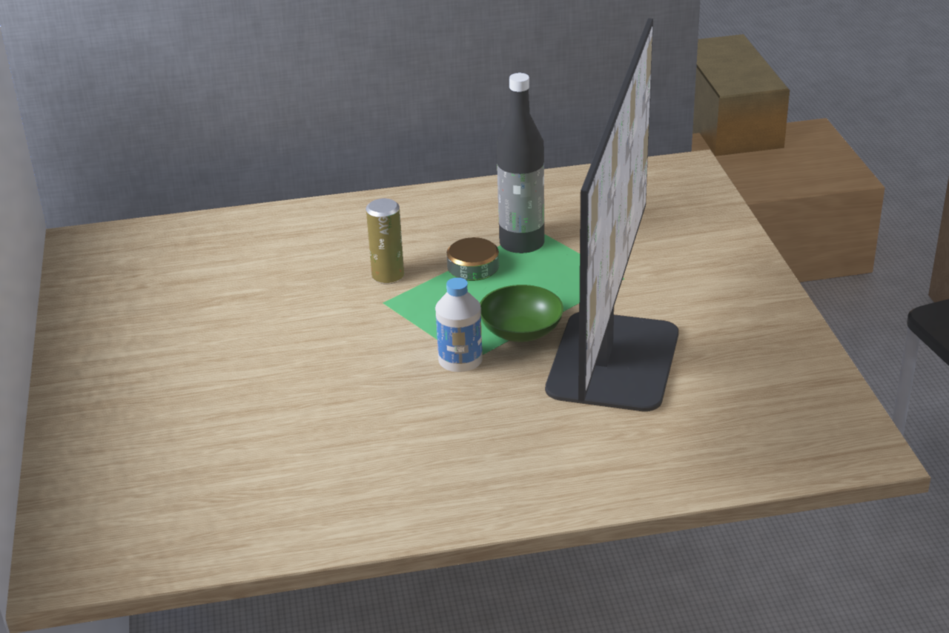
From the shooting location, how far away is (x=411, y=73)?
2674 mm

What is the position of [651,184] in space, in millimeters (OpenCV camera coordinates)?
(314, -233, 2620)

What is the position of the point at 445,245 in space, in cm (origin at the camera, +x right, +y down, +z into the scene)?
(-4.8, -11.9, 247.5)

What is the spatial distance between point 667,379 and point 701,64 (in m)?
2.05

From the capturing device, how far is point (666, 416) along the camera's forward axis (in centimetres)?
208.2

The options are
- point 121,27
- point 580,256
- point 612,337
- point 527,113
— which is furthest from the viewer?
point 121,27

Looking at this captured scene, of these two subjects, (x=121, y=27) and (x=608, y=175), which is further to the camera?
(x=121, y=27)

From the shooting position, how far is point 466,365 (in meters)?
2.18

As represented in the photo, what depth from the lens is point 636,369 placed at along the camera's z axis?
2159mm

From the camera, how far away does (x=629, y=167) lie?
207.5cm

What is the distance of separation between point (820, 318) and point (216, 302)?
0.95m

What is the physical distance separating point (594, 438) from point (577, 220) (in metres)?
0.58

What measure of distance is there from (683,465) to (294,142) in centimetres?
107.6

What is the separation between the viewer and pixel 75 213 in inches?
106.61

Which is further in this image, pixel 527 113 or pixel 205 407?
pixel 527 113

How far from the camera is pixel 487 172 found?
9.249 feet

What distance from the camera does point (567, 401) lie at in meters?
2.11
